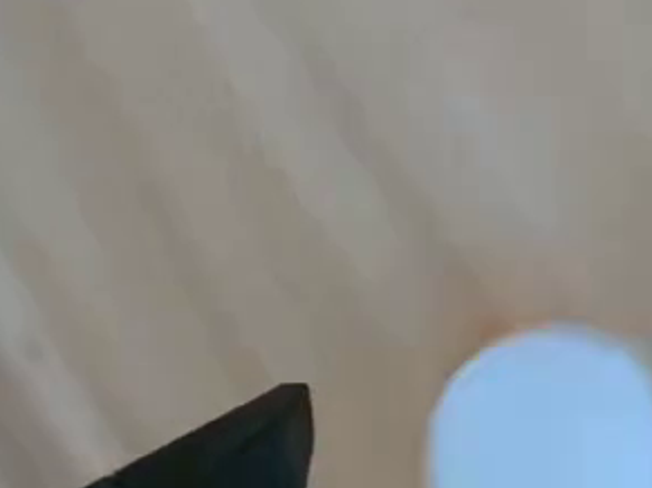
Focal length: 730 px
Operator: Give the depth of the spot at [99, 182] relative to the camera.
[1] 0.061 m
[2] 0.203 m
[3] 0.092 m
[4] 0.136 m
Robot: 2
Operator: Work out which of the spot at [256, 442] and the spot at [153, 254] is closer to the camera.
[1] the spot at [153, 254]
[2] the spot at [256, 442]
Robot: 2
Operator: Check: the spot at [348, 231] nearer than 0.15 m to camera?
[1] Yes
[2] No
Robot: 2
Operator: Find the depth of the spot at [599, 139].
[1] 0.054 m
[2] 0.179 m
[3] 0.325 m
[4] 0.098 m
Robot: 2
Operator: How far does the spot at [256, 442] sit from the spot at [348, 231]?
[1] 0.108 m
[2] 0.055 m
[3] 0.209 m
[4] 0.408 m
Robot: 1
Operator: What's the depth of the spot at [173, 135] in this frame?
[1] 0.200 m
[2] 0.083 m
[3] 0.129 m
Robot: 1
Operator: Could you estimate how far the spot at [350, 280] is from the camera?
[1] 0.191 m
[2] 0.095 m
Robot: 1
